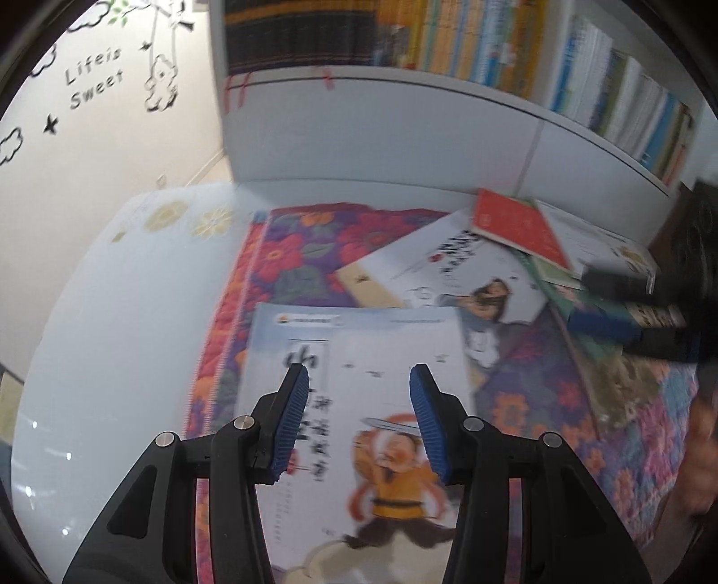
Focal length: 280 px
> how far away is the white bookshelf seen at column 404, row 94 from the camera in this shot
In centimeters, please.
Measured from the camera, the white bookshelf seen at column 404, row 94 is 29.8 centimeters away.
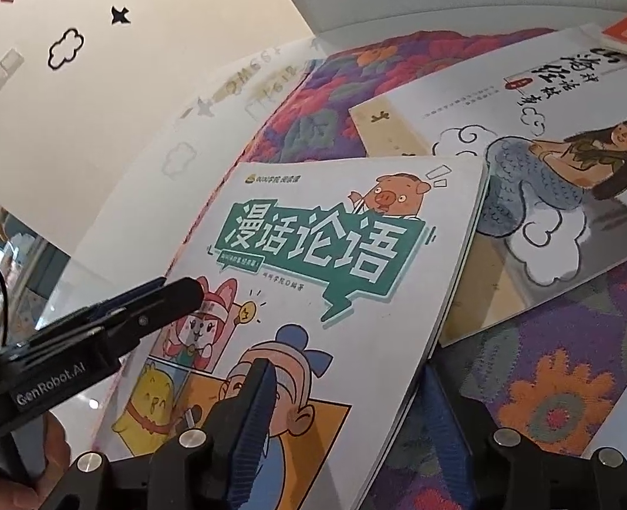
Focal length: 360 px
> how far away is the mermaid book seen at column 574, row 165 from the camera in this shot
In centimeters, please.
Measured from the camera, the mermaid book seen at column 574, row 165 is 12.8 centimeters away.
